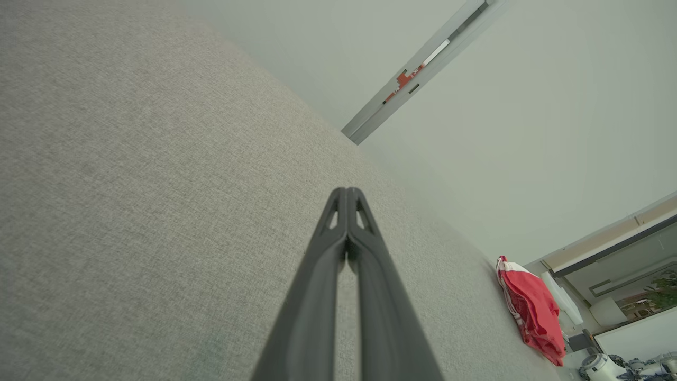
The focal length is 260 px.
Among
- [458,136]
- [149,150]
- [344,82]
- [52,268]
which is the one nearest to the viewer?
[52,268]

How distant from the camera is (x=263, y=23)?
660 millimetres

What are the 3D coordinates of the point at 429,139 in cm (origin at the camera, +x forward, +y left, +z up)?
(81.3, -29.0, 13.4)

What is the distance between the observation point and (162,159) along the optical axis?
7.94 inches

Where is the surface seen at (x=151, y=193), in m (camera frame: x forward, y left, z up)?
(0.182, 0.134, -0.008)

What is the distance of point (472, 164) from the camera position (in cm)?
85.3

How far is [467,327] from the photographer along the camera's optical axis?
1.161 feet

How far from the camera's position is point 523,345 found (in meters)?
0.46

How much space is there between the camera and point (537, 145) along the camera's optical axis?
793 millimetres

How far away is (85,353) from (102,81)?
0.20m

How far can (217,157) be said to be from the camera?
0.24m

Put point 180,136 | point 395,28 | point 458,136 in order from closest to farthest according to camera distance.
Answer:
point 180,136, point 395,28, point 458,136

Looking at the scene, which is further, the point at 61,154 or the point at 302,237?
the point at 302,237

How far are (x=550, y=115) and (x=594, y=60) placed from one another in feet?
0.54

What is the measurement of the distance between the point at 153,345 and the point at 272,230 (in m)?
0.11

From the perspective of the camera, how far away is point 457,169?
2.845ft

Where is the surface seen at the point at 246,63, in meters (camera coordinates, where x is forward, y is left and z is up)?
(0.399, 0.142, 0.184)

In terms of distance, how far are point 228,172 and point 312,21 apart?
1.884 ft

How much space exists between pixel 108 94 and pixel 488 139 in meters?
0.89

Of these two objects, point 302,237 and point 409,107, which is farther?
point 409,107

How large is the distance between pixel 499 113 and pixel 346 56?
0.47 m

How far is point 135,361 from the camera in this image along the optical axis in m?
0.13

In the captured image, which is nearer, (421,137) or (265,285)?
(265,285)
